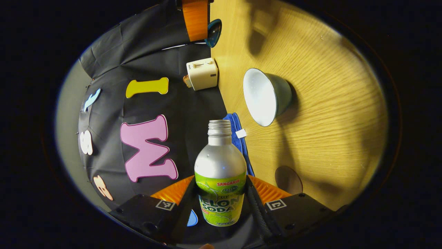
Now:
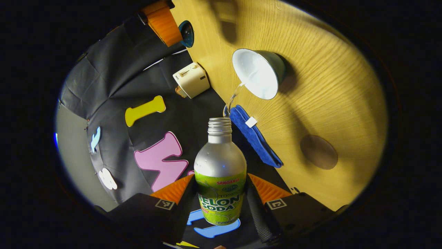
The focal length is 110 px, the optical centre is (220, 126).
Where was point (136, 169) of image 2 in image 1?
[117, 141]
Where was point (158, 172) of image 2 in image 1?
[137, 150]
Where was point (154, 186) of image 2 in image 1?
[128, 163]
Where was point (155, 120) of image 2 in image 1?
[153, 100]
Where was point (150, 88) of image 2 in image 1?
[161, 68]
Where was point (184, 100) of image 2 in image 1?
[188, 89]
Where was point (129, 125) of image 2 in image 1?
[127, 96]
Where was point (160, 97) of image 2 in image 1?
[167, 79]
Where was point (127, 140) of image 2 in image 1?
[119, 110]
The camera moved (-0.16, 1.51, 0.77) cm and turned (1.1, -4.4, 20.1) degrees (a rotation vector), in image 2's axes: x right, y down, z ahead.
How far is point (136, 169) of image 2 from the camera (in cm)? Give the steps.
Same point in image 1: (117, 141)
Lens distortion: too large to triangulate
Depth: about 44.4 cm
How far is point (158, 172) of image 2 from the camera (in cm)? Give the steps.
Same point in image 1: (137, 150)
Lens distortion: too large to triangulate
Depth: about 42.9 cm
